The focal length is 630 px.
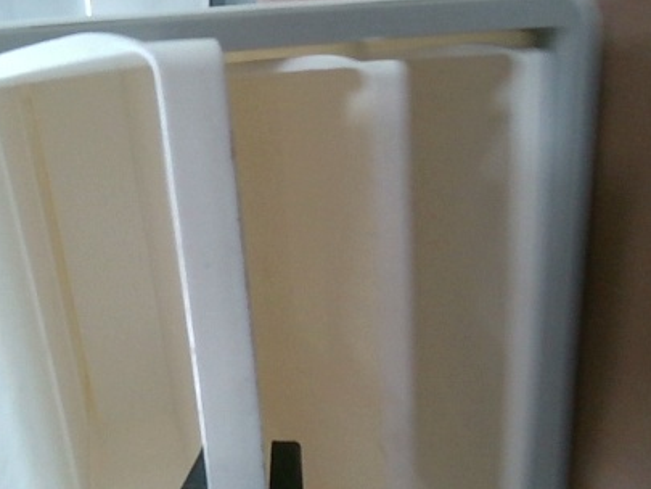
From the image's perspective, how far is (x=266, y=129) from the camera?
23.3cm

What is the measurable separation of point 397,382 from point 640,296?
0.306 feet

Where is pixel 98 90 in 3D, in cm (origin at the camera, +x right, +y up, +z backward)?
(-11.5, 7.8, -31.2)

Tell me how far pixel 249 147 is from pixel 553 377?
156 mm

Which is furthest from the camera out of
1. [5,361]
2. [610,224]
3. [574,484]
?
[574,484]

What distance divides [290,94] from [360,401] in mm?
114

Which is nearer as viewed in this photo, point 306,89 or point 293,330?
point 306,89

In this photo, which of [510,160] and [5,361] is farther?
[510,160]

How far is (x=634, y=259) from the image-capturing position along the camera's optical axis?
0.230 meters

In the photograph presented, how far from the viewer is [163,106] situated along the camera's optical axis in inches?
4.30

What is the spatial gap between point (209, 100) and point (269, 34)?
0.269ft

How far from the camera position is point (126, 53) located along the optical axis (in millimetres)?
123

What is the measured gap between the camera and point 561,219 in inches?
9.54

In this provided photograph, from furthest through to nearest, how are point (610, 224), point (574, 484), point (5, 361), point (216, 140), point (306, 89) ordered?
1. point (574, 484)
2. point (610, 224)
3. point (306, 89)
4. point (5, 361)
5. point (216, 140)

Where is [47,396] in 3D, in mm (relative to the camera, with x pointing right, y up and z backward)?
(-111, -61, -241)

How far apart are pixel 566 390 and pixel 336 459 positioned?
10.0 cm

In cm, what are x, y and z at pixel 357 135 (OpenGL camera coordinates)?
(1.0, 3.4, -20.1)

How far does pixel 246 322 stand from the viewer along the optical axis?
0.392 ft

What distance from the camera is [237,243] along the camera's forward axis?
4.57 inches

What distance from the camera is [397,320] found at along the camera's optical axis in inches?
8.35

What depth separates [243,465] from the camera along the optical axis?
0.414ft

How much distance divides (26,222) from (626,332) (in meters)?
0.241

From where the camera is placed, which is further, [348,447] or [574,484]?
[574,484]
